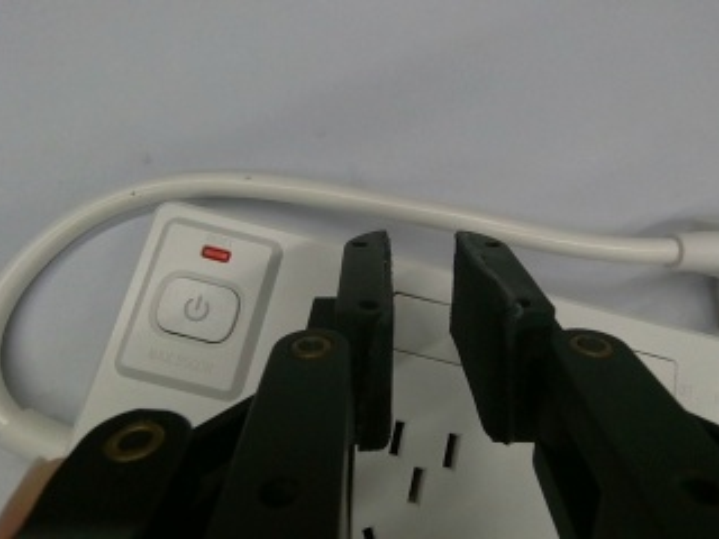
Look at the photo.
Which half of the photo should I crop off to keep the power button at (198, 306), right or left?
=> right
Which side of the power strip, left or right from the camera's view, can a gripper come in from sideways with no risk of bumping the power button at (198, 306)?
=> right
